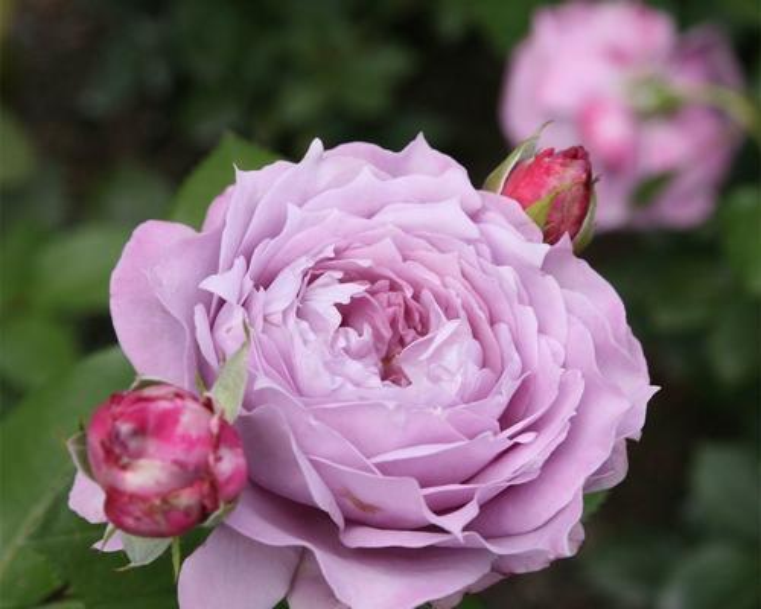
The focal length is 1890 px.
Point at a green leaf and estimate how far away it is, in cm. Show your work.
Pixel: (215, 177)
Opposite edges: (172, 218), (251, 143)
Span in the image = sqrt((251 - 172)^2 + (218 - 143)^2) = 109 px
Actual span: about 2.0 cm
Distance = focal length * actual span / span in the image = 1890 * 2.0 / 109 = 34.7 cm
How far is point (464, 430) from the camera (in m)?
0.257
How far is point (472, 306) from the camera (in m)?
0.269
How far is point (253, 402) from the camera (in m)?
0.258
